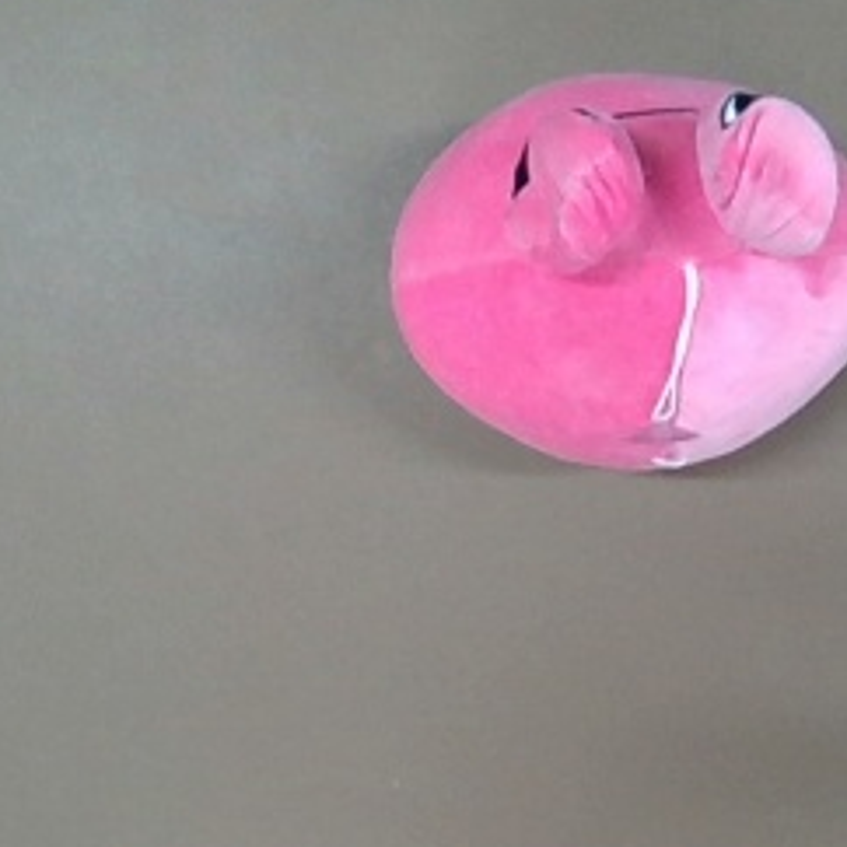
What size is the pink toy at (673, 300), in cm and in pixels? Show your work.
Actual size: about 15.5 cm
Opposite edges: (490, 117), (787, 414)
Size in the image = sqrt((787 - 490)^2 + (414 - 117)^2) = 420 px
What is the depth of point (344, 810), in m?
0.654
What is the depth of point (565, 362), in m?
0.490
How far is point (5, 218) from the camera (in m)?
0.615
